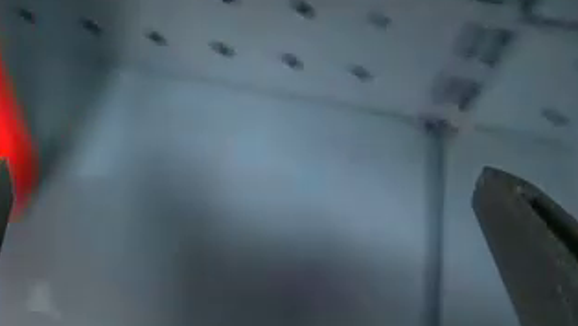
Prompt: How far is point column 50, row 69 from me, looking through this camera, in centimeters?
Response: 24.7 cm

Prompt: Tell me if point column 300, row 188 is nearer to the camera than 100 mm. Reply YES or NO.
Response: NO

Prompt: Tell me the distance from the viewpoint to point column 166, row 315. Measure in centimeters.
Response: 19.8 cm

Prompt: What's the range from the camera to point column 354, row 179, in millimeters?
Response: 236 mm

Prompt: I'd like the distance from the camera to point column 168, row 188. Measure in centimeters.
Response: 22.6 cm

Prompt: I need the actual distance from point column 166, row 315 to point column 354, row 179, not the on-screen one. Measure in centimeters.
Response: 8.9 cm

